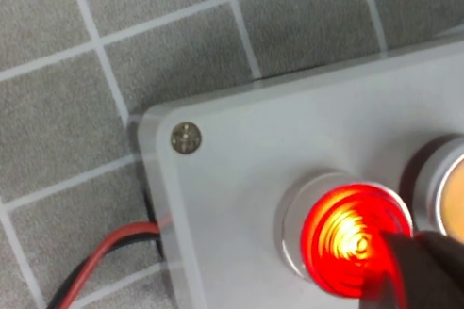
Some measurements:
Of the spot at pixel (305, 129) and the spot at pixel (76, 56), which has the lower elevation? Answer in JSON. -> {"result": "spot at pixel (76, 56)"}
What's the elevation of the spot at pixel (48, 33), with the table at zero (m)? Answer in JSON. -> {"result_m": 0.000}
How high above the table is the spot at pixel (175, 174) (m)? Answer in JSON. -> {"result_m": 0.066}
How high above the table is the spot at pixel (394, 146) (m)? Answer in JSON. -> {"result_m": 0.067}
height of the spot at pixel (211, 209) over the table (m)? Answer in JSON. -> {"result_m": 0.066}
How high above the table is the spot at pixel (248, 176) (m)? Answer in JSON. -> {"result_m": 0.067}
